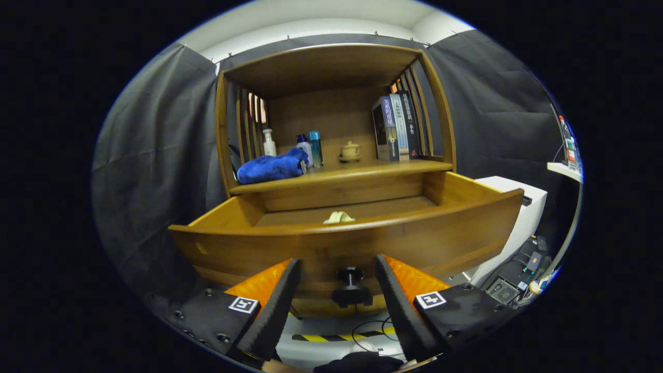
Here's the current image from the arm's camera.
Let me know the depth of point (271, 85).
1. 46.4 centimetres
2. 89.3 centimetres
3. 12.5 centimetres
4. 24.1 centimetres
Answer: 1
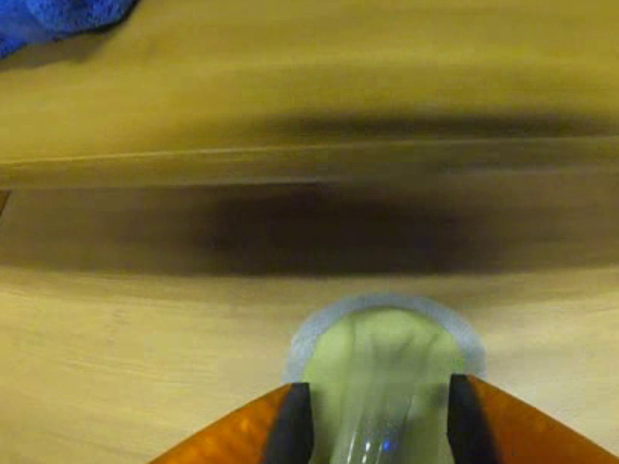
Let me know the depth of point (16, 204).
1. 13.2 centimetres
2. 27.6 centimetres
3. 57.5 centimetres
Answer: 2
